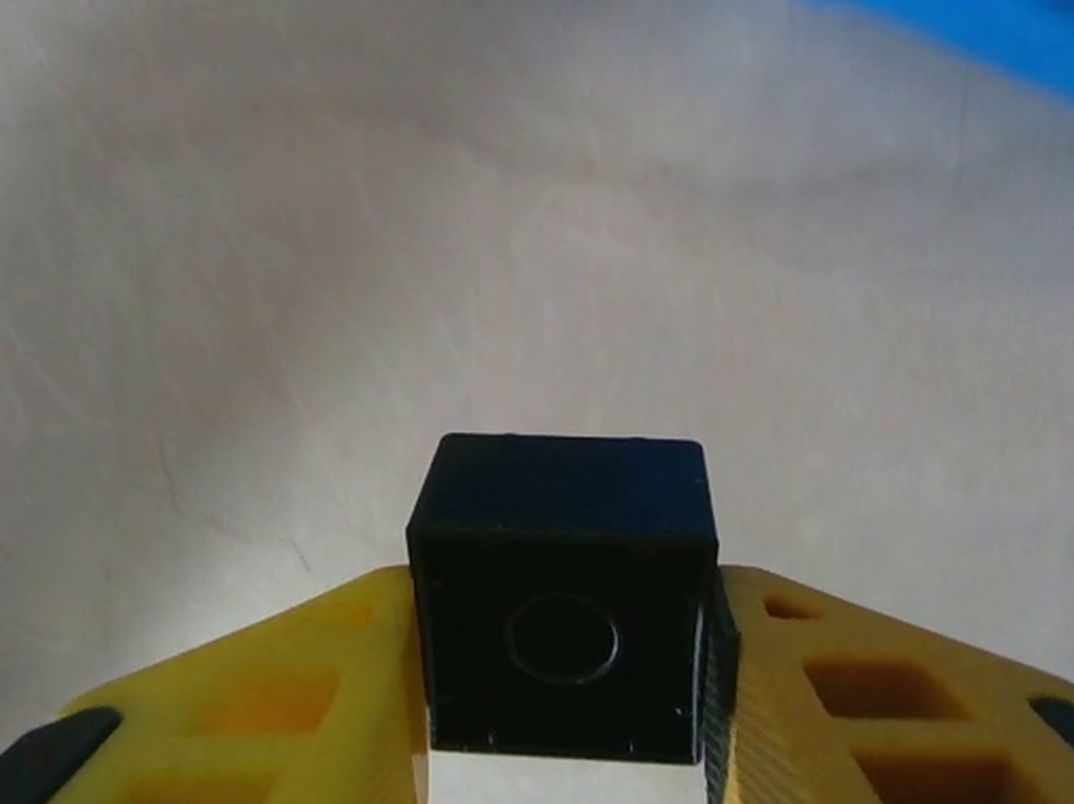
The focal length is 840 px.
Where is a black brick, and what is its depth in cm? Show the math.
Position in the image: (559, 525)
Edge pixels: (551, 756), (567, 438)
Size in the image = √((567 − 551)² + (756 − 438)²) = 318 px
Physical size ≈ 3.4 cm
Distance from the camera = focal length × physical size / size in the image = 840 × 3.4 / 318 = 9.0 cm
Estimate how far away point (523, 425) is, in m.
0.21
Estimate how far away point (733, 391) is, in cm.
20.4
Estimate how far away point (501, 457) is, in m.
0.10
